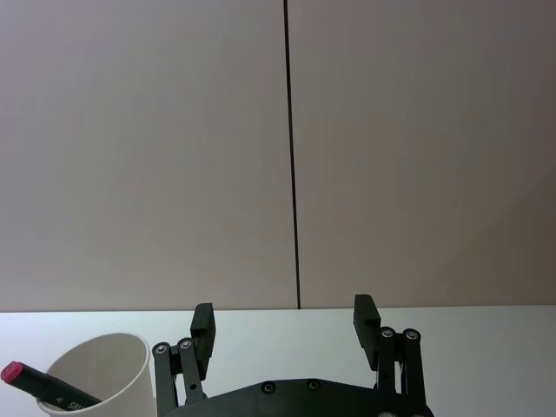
In this picture, how far from the camera is the spot at pixel (x=529, y=149)?
=> around 40 centimetres
How far from the spot at pixel (x=420, y=104) is the spot at pixel (x=364, y=217)?
=> around 16 centimetres
Is the spot at pixel (x=420, y=104) more distant from the camera than 97 centimetres? Write 1 for yes and 0 for no.
=> 0
Say the depth of the spot at pixel (x=179, y=106).
=> around 43 centimetres
How far off is the spot at pixel (x=76, y=347) from whoever took this picture?
=> around 32 centimetres
Distance of the spot at pixel (x=76, y=347) relative to the spot at pixel (x=179, y=106)?
=> around 29 centimetres
